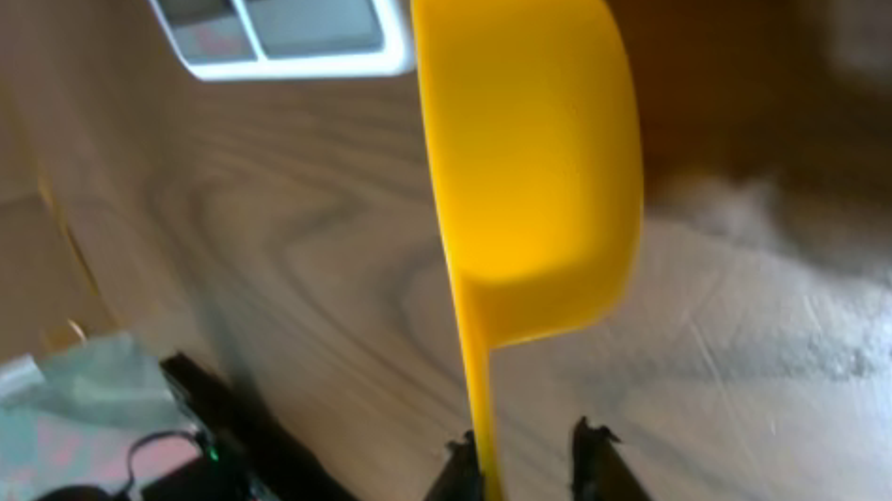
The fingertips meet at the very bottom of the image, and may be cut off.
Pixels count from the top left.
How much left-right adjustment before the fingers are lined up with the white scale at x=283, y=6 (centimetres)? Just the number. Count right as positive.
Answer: -6.5
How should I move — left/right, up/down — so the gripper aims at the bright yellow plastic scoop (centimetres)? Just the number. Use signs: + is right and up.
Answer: +0.2, +6.0
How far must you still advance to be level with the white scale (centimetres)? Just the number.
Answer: 11.2
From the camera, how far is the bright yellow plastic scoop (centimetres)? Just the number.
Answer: 8.9
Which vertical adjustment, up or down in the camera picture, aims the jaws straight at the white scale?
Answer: up
